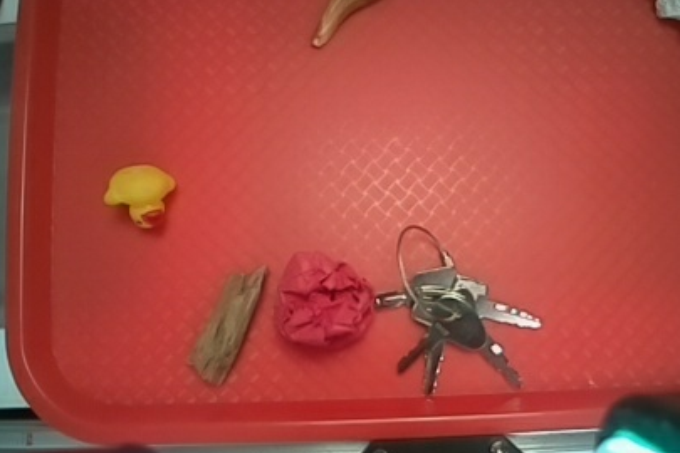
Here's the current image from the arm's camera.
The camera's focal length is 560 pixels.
Grasp planning: width of the yellow duck?
3.0 cm
For this image, determine the depth of the yellow duck.
27.9 cm
